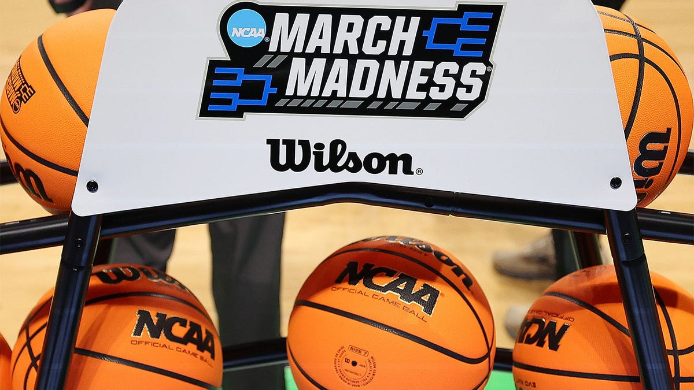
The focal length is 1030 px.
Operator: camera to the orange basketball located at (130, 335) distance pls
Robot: approx. 120.4 cm
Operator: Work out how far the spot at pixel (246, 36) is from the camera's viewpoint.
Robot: approx. 107.8 cm
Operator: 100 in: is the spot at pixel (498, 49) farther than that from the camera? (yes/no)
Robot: no
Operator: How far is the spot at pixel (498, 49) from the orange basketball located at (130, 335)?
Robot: approx. 53.4 cm
